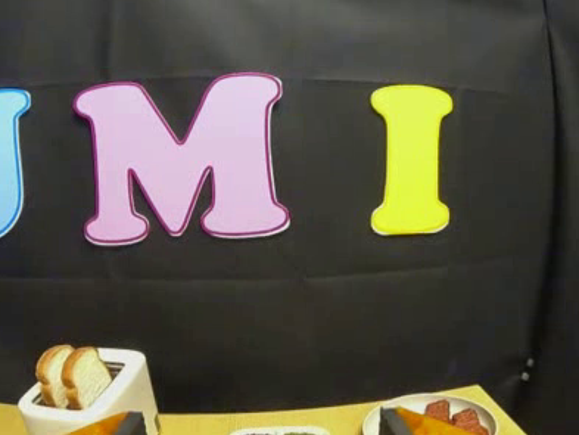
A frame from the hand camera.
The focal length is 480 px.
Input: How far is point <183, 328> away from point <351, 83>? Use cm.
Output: That's roughly 59.3 centimetres.
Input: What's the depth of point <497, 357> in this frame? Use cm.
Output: About 95.3 centimetres from the camera.
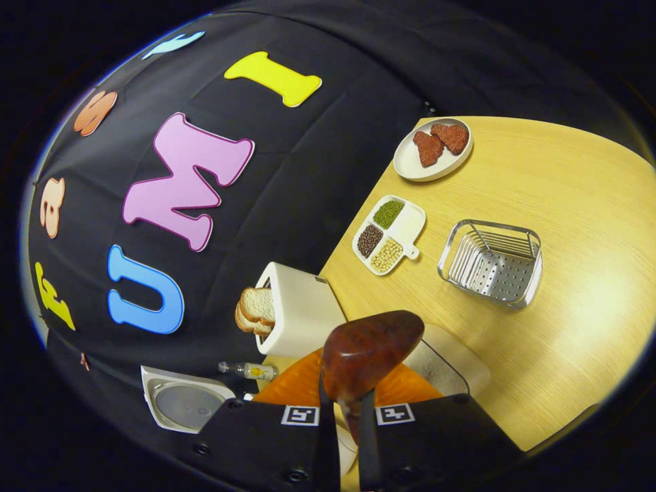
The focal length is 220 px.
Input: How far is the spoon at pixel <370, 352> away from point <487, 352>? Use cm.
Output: That's roughly 24.4 centimetres.
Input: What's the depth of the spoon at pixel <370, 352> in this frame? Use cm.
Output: About 7.1 centimetres from the camera.
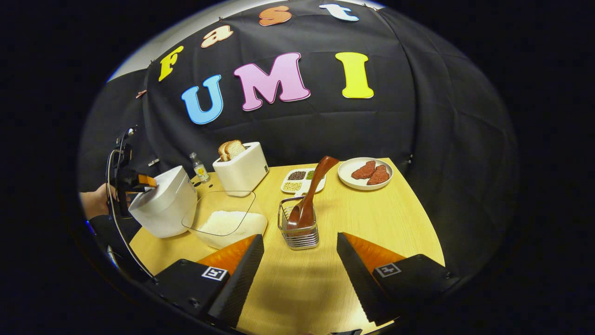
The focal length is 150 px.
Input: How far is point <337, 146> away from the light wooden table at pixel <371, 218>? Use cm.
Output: That's roughly 51.0 centimetres.
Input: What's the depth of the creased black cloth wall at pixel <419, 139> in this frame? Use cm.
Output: About 62.4 centimetres from the camera.
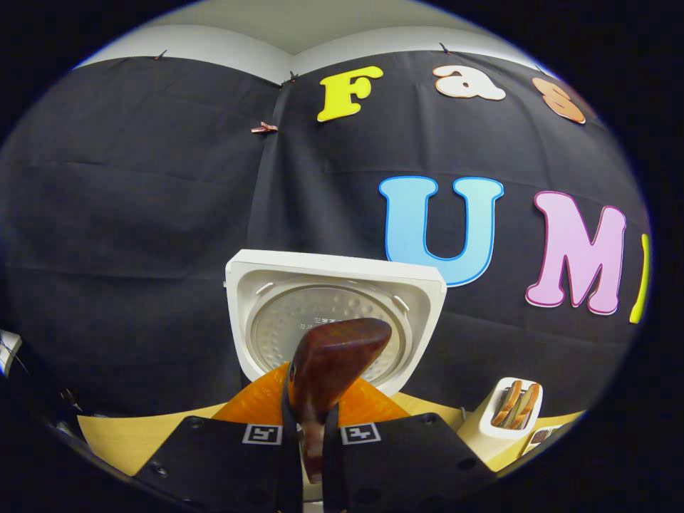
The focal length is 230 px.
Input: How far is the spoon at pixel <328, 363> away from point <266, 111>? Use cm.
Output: That's roughly 120.3 centimetres.
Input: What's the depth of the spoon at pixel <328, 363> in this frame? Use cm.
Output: About 7.4 centimetres from the camera.
